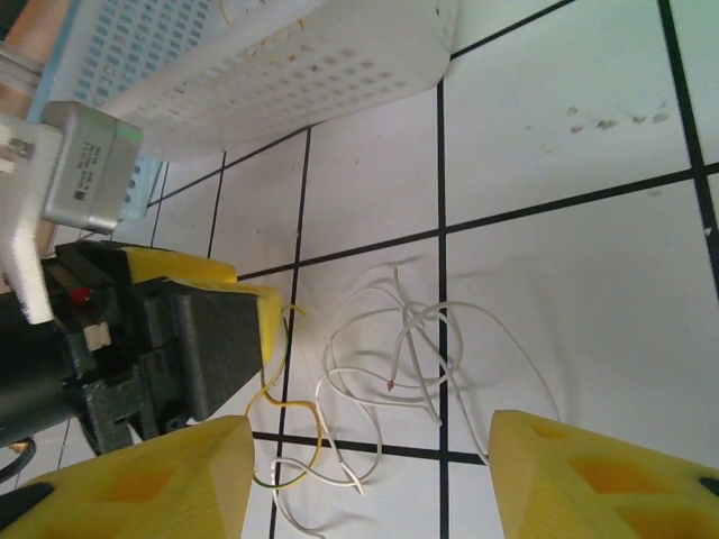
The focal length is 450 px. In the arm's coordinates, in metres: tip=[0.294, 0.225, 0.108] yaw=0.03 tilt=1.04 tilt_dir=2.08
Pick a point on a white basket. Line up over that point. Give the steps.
White basket: pixel (298, 64)
Going straight down, the gripper lands at: (533, 446)
Gap right in the picture ≈ -0.052 m
Gap up in the picture ≈ 0.165 m
Picture right, in the arm's axes = (cos(yaw), sin(yaw)) = (cos(0.03), sin(0.03)) = (1.000, 0.030)
Picture up, in the arm's axes = (-sin(yaw), cos(yaw)) = (-0.030, 1.000)
Move = gap right × picture right + gap up × picture up = -0.052 × (1.000, 0.030) + 0.165 × (-0.030, 1.000) = (-0.057, 0.163) m
Target = tip + move = (0.294, 0.225) + (-0.057, 0.163) = (0.237, 0.388) m
Distance to move = √((-0.057)² + 0.163²) = 0.173 m
Lined up before moving (within 0.02 m)? 0.173 ≥ 0.02, so no
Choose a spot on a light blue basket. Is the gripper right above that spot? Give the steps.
Light blue basket: pixel (114, 42)
Going straight down, the gripper lands at: (533, 446)
Gap right in the picture ≈ -0.267 m
Gap up in the picture ≈ 0.331 m
Picture right, in the arm's axes = (cos(yaw), sin(yaw)) = (cos(0.03), sin(0.03)) = (1.000, 0.030)
Picture up, in the arm's axes = (-sin(yaw), cos(yaw)) = (-0.030, 1.000)
Move = gap right × picture right + gap up × picture up = -0.267 × (1.000, 0.030) + 0.331 × (-0.030, 1.000) = (-0.277, 0.323) m
Target = tip + move = (0.294, 0.225) + (-0.277, 0.323) = (0.017, 0.548) m
Distance to move = √((-0.277)² + 0.323²) = 0.426 m
Lined up (within 0.02 m)? 0.426 ≥ 0.02, so no
